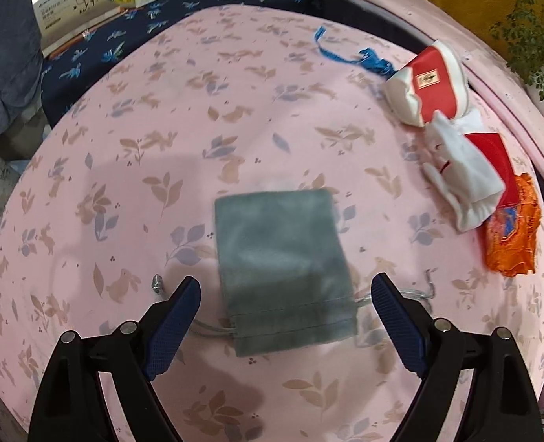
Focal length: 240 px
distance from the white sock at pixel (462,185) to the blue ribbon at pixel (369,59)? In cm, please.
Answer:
17.7 centimetres
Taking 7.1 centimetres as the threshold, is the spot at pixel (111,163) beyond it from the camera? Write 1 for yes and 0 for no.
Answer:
1
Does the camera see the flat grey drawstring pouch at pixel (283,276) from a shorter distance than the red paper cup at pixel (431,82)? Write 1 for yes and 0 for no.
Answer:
1
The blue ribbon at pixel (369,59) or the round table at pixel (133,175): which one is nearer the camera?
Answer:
The round table
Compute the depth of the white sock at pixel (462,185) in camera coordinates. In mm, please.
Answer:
136 millimetres
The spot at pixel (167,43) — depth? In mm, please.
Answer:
241 millimetres
